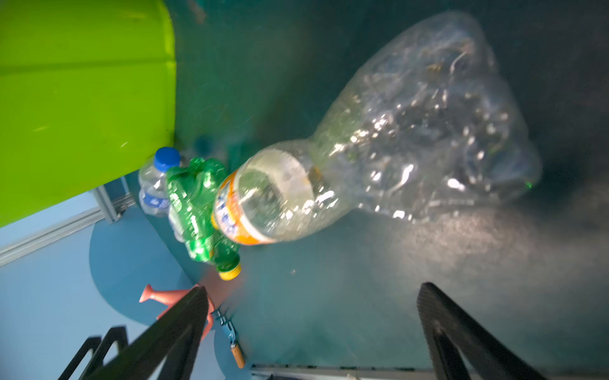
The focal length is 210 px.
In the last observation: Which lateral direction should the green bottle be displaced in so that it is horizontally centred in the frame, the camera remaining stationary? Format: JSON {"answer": "right"}
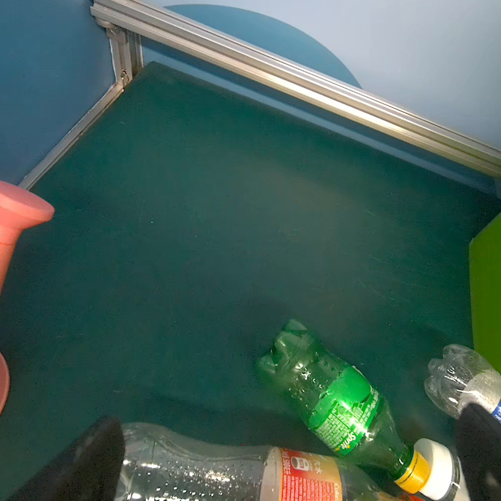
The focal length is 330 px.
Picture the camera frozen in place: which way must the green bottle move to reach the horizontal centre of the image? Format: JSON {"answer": "left"}
